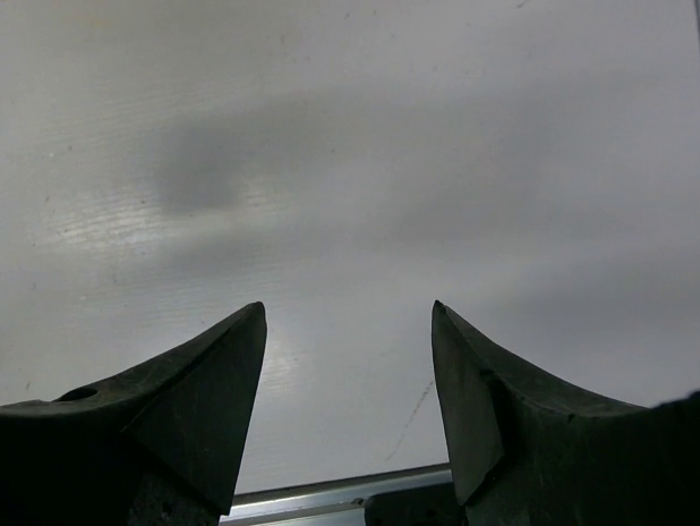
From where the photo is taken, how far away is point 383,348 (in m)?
0.336

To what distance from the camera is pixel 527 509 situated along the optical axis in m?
0.066

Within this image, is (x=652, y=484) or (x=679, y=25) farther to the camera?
(x=679, y=25)

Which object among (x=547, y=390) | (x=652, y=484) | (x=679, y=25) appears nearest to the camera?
(x=652, y=484)

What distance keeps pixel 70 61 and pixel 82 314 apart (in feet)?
0.625

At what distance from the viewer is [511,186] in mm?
326

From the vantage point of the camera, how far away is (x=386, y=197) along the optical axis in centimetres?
33.0

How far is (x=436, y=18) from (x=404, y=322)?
0.740 feet

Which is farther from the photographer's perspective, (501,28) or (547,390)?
(501,28)

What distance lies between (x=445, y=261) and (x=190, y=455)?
0.266 meters

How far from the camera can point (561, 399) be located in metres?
0.071

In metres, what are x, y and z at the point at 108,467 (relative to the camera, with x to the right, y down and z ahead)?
(-0.033, 0.028, 0.062)

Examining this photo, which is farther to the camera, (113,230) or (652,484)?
(113,230)

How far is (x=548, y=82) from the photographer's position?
321mm

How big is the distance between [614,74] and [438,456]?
1.032 feet

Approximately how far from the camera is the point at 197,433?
0.303 ft

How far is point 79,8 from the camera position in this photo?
333mm

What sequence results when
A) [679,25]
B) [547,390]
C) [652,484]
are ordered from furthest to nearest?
[679,25]
[547,390]
[652,484]

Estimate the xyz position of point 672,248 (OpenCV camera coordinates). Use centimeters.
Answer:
(24.1, -1.1, 32.3)

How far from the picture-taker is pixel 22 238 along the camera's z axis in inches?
13.53

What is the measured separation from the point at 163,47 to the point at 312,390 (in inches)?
11.03

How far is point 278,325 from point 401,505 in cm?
16.5

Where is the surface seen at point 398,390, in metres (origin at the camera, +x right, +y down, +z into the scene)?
(0.037, 0.097, 0.337)
